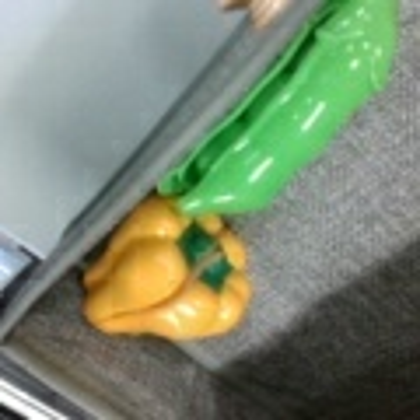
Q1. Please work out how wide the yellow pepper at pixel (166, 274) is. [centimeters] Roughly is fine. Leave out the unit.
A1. 5

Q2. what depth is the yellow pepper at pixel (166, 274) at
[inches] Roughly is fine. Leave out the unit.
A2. 6

